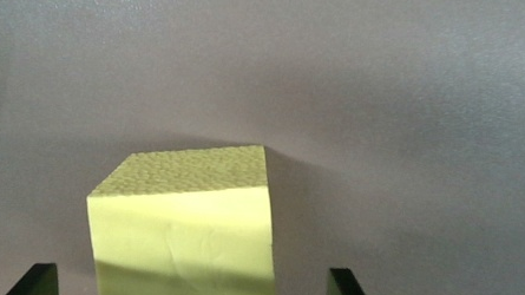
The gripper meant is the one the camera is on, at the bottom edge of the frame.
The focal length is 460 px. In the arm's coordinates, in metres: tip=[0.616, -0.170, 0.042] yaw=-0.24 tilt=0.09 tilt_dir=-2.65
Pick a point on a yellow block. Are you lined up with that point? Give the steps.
Yellow block: pixel (183, 262)
Where the gripper would land: (193, 291)
Error right in the picture ≈ -0.002 m
Error up in the picture ≈ 0.016 m
Picture right, in the arm's axes = (cos(yaw), sin(yaw)) = (cos(-0.24), sin(-0.24)) = (0.971, -0.238)
Picture up, in the arm's axes = (-sin(yaw), cos(yaw)) = (0.238, 0.971)
Move = error right × picture right + error up × picture up = -0.002 × (0.971, -0.238) + 0.016 × (0.238, 0.971) = (0.002, 0.016) m
Goal = tip + move = (0.616, -0.170) + (0.002, 0.016) = (0.618, -0.154) m
Distance to move = √(0.002² + 0.016²) = 0.016 m
Lined up (within 0.02 m)? 0.016 < 0.02, so yes
